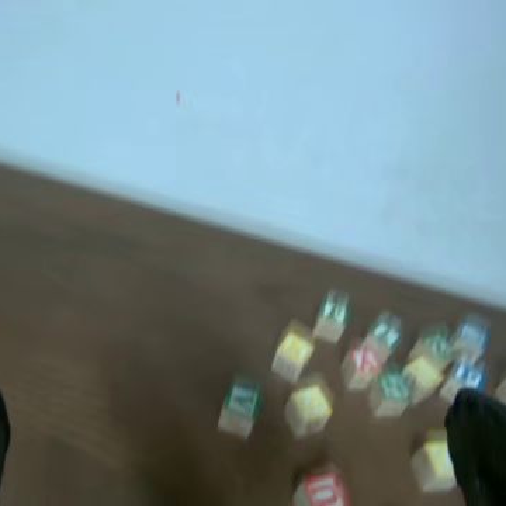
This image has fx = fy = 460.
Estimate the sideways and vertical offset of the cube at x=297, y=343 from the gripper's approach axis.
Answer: right by 7.4cm; down by 21.6cm
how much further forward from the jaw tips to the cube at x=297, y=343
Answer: 30.9cm
